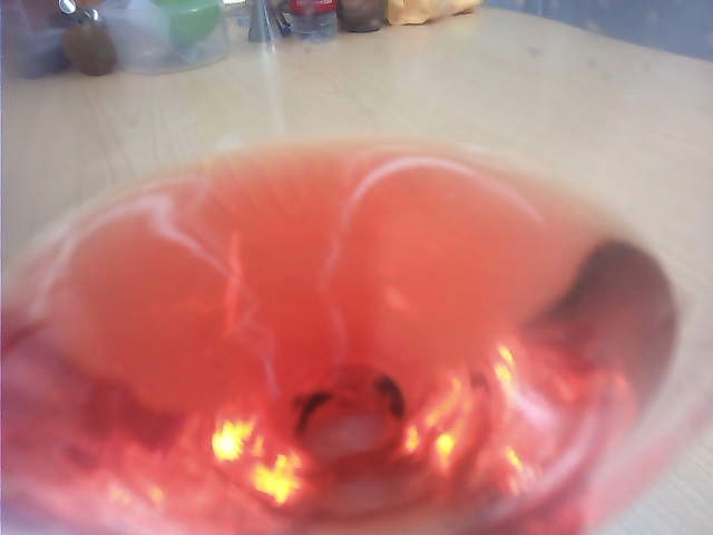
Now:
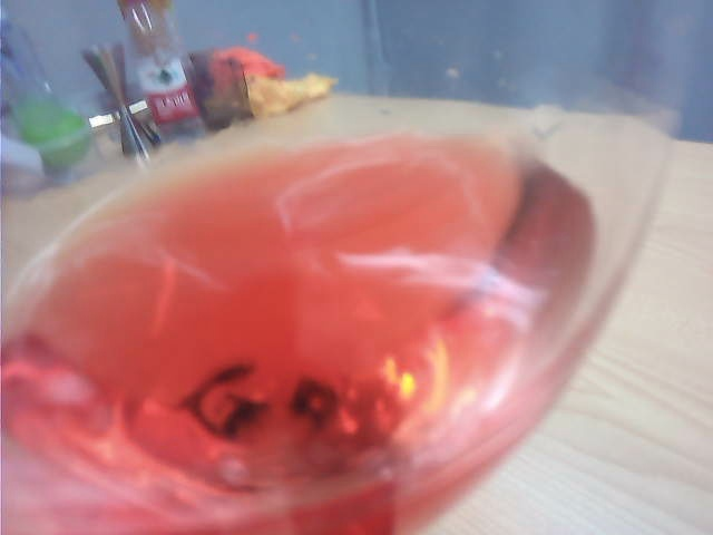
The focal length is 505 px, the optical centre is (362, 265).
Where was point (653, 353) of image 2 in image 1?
out of view
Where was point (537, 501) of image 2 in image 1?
[678, 496]
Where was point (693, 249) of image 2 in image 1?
out of view
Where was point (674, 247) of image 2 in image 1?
out of view
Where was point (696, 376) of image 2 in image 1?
out of view
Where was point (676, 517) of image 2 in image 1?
out of view
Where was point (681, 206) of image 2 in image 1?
out of view
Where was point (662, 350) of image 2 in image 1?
out of view
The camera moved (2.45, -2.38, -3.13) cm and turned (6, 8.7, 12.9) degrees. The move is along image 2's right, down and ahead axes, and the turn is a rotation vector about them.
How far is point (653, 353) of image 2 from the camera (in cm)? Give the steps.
Same point in image 1: out of view, so can't triangulate
Depth by eye ~ 27.0 cm
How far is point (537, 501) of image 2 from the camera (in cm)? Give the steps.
Same point in image 1: (678, 496)
Lens distortion: small
With the camera's turn undone = (678, 496) rotated by (-6, -8.7, -12.9) degrees = (638, 473)
Parallax in x = 638 - 537 = 101 px
Pixels from centre = 638 - 362 = 276 px
Depth = (focal length * move right - pixels from centre * move ahead) / parallax = (505 * 2.45 - 276 * (-3.13)) / 101 = (1237.25 - (-863.88)) / 101 = 2101.13 / 101 = 20.8 cm
